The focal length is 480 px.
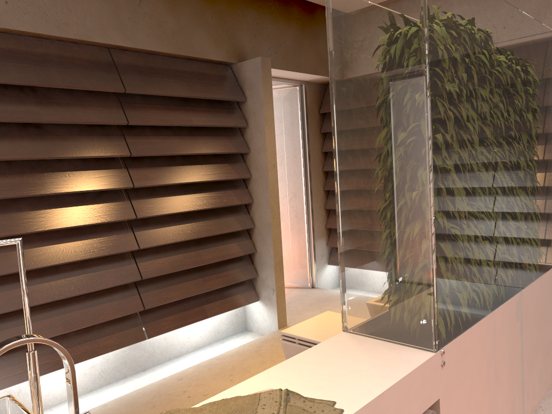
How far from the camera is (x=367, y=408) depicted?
1.20 metres

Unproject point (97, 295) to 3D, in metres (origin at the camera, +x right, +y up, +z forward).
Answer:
(-1.05, -0.52, 2.81)

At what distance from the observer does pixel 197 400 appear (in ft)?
8.37

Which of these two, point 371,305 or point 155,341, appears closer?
point 371,305

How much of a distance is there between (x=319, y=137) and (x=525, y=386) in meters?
3.05

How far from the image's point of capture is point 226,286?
139 inches

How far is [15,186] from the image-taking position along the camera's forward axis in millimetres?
2429

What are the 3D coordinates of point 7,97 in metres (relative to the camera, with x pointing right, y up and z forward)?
(-1.37, 0.56, 2.44)

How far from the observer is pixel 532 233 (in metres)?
2.18

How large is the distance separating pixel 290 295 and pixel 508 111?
2.95 m

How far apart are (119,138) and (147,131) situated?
8.7 inches

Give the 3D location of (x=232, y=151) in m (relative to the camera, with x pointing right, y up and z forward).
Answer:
(-0.32, 0.40, 3.45)

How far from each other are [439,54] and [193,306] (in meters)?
2.40

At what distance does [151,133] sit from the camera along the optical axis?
10.0ft

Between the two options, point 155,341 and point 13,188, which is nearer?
point 13,188

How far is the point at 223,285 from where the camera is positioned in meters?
3.41

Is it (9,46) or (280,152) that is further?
(280,152)

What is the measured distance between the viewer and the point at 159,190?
3.11m

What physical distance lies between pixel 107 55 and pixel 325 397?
2452mm

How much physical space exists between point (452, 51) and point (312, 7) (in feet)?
9.75

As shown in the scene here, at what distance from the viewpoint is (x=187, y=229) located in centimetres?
321

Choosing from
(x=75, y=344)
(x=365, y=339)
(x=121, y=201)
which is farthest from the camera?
(x=121, y=201)

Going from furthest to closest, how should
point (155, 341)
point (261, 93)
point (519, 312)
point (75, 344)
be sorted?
point (261, 93), point (155, 341), point (75, 344), point (519, 312)
